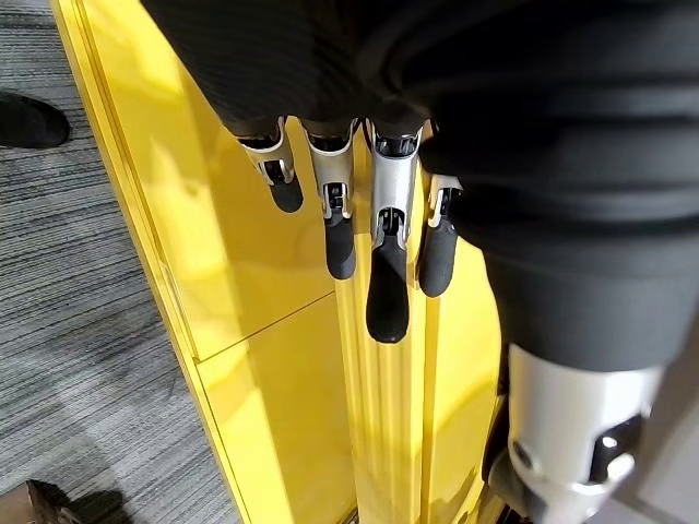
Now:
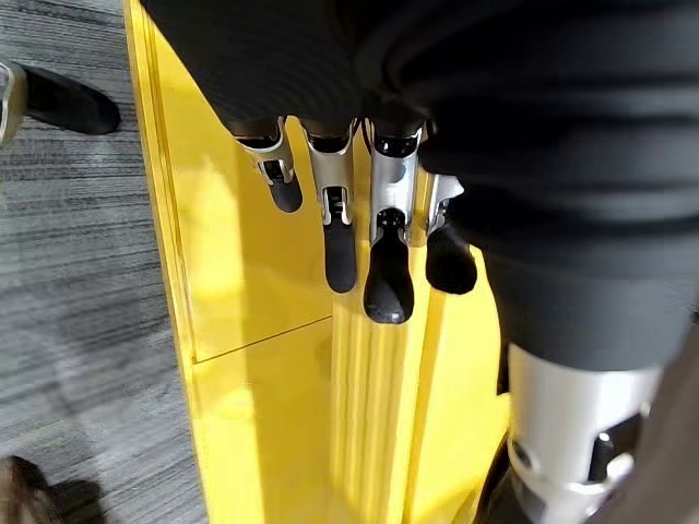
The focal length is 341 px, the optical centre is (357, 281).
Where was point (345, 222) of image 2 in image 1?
moved
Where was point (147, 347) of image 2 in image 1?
[145, 355]
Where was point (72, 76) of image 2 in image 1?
[10, 89]
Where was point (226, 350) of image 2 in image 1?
[227, 345]
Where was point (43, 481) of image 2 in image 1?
[64, 498]
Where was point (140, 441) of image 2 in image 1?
[154, 444]
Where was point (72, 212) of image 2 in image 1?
[40, 232]
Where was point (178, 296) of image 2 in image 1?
[168, 299]
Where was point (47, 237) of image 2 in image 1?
[19, 262]
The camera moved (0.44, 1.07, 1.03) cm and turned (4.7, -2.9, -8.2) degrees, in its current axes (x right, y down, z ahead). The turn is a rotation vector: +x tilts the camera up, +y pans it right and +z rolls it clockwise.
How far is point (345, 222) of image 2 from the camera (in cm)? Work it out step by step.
Same point in image 1: it moved, so can't triangulate
Depth by eye ≈ 14.3 cm
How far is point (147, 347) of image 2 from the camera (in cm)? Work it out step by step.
Same point in image 1: (145, 355)
Lens distortion: small
Corrected for the turn = (145, 355) rotated by (-4.7, 2.9, 8.2) degrees = (155, 352)
Shift in x = 155 - 147 = 8 px, too small to triangulate
Depth by eye ≈ 60.1 cm
